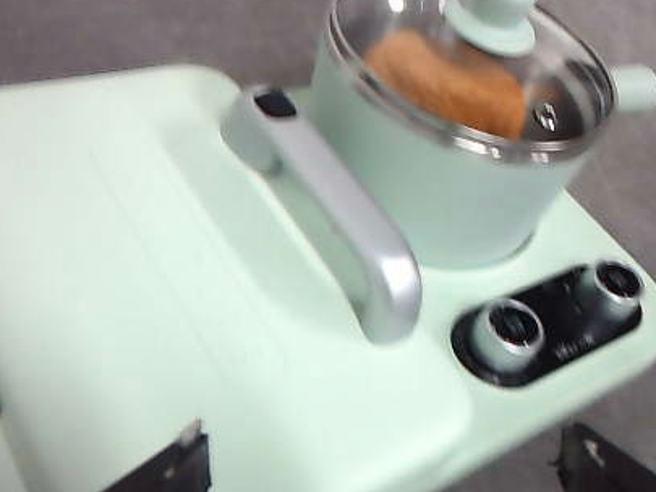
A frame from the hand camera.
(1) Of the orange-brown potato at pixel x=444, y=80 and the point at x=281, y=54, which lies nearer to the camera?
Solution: The orange-brown potato at pixel x=444, y=80.
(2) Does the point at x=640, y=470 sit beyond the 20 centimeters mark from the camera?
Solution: No.
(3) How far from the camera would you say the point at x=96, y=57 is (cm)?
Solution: 53.7 centimeters.
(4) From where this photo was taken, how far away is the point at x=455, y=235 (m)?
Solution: 0.374 meters.
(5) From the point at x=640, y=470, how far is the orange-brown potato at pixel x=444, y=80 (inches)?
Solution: 11.7 inches.
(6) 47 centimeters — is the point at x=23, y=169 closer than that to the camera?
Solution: Yes.
